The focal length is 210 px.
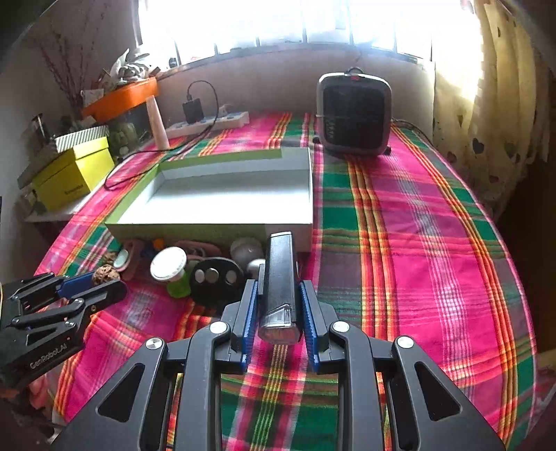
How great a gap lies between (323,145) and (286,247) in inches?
10.28

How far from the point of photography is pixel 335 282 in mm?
166

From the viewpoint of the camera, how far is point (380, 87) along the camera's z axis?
0.746 feet

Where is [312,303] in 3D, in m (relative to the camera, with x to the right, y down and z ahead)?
(0.016, 0.032, 0.092)

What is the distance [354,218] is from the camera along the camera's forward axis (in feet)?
0.70

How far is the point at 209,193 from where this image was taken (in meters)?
0.27

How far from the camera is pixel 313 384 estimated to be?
11.1 centimetres

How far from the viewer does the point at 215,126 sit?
0.48 meters

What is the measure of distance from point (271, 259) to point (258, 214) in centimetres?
11.5

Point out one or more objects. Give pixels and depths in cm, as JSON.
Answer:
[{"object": "black torch-like light", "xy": [278, 277], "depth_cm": 11.1}]

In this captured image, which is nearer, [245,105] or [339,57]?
[339,57]

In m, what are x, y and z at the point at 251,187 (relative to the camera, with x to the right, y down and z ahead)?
(-0.033, -0.058, 0.270)

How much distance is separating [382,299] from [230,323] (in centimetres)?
12.3

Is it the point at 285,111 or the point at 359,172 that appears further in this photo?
the point at 285,111

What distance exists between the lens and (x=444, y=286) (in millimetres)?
144

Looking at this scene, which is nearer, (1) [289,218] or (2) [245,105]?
(1) [289,218]

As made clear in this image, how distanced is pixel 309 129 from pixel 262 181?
234 millimetres

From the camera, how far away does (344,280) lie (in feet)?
0.55
